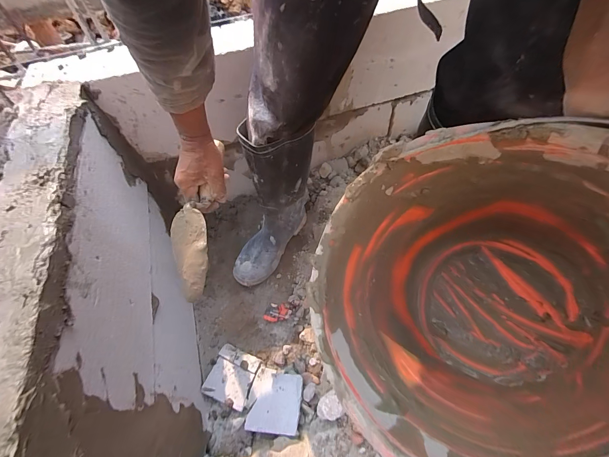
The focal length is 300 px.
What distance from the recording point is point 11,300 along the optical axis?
29.0cm

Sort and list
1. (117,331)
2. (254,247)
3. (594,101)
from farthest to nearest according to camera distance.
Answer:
(254,247) → (117,331) → (594,101)

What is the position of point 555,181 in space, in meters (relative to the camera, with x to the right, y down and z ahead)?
(0.178, -0.033, 0.210)

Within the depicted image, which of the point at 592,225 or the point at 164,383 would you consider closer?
the point at 592,225

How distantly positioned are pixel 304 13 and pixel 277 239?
1.494 feet

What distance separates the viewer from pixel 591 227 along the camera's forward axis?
21.7 cm

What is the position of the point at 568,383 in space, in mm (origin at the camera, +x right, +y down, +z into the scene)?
(224, 131, 250)

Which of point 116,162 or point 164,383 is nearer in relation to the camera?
point 164,383

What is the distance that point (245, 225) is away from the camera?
2.682 ft

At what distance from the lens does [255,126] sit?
47.0 cm

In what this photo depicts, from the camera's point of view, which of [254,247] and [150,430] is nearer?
[150,430]

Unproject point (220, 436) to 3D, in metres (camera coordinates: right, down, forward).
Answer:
(-0.157, 0.391, 0.555)

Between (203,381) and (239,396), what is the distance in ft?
0.281

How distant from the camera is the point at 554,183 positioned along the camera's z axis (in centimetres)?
21.2

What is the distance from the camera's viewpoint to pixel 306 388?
562 millimetres

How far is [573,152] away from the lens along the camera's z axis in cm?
18.3

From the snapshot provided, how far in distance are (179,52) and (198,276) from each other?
0.898ft

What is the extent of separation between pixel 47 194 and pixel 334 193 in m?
0.553

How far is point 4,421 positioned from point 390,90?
786 millimetres

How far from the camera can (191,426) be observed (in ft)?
1.664

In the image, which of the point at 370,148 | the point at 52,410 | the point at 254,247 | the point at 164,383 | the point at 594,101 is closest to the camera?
the point at 594,101

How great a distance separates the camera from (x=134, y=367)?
0.400 meters

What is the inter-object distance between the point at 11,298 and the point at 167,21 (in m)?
0.308
